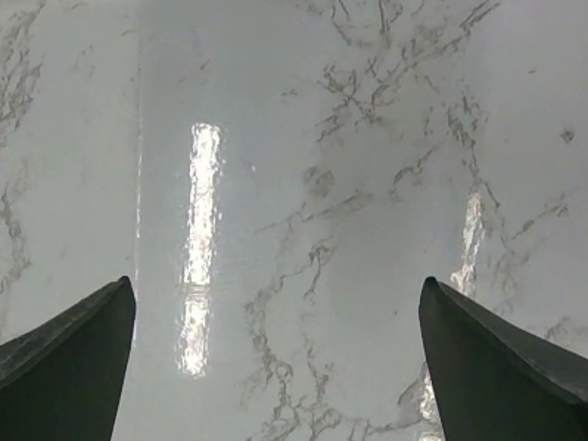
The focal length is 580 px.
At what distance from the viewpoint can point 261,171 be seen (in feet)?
0.792

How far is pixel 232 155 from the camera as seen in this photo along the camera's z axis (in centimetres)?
24.2

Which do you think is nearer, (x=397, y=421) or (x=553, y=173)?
(x=553, y=173)

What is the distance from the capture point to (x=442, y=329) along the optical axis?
130mm

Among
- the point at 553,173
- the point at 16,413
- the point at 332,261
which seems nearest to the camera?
the point at 16,413

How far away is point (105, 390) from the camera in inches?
4.92

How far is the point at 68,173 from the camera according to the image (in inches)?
10.11

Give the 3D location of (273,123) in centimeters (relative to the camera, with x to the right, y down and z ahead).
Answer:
(-0.9, -4.0, 23.7)

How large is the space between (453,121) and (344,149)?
44mm

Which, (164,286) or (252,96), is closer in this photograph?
(252,96)

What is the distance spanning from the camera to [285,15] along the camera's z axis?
229mm

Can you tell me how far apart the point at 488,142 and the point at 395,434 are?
13.0 cm

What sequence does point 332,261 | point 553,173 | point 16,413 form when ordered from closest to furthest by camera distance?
point 16,413 → point 553,173 → point 332,261

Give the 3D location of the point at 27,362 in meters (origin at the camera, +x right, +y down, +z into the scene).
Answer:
(-0.043, 0.023, 0.092)

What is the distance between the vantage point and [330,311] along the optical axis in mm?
247

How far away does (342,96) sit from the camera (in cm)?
23.0

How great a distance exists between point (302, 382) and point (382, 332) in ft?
0.140

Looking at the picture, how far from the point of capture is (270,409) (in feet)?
0.855

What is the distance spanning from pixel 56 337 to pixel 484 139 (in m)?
0.176

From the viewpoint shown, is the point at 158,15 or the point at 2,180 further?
the point at 2,180

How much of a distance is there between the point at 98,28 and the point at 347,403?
19.4 centimetres

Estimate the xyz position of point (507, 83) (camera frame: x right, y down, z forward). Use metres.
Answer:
(0.081, -0.052, 0.219)

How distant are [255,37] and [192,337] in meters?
0.133
